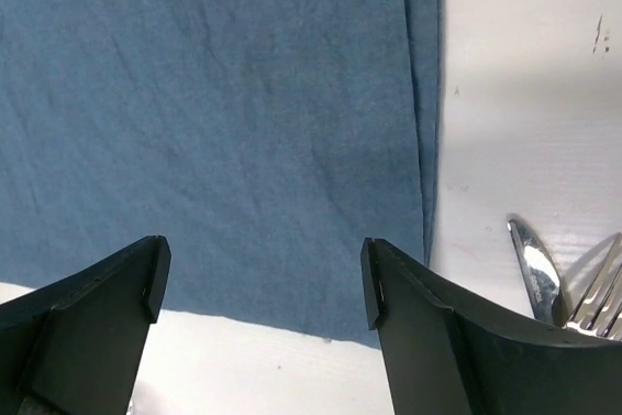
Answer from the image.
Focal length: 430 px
the cloth at (193, 87) sideways distance from gripper: 4.5 centimeters to the left
the cloth at (193, 87) forward distance from tips along the approach axis: 12.5 centimeters
